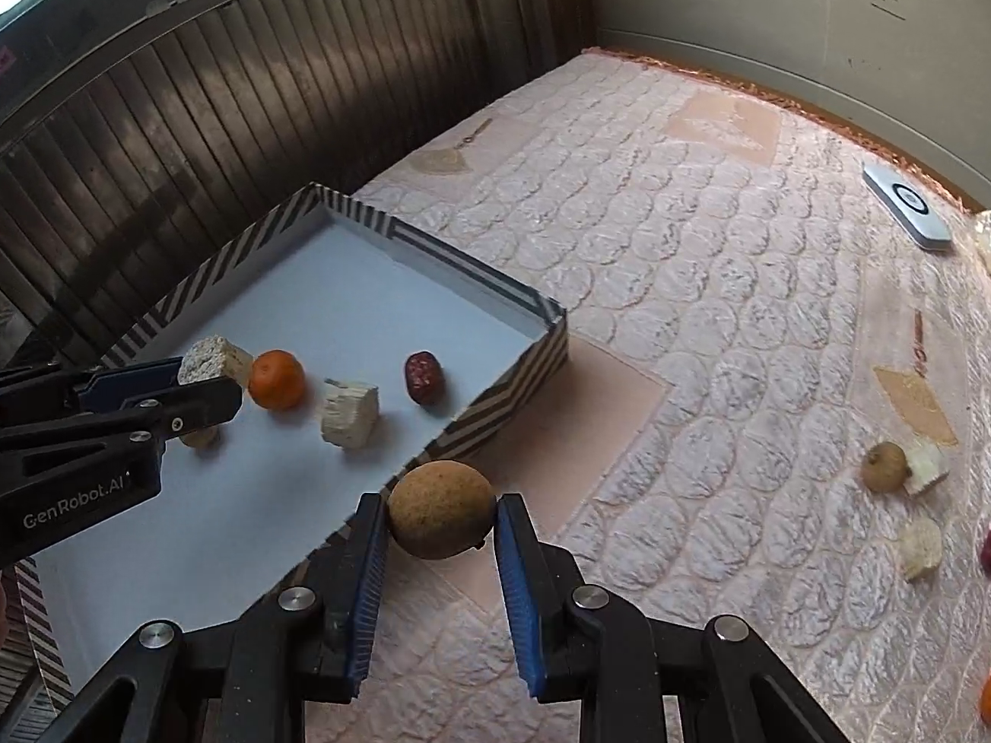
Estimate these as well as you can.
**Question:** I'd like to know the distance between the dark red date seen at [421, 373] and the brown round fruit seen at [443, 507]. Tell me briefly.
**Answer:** Close to 115mm.

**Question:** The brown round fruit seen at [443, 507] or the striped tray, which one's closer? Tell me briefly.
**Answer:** That would be the brown round fruit.

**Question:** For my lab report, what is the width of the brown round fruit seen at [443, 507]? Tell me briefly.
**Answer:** 26mm

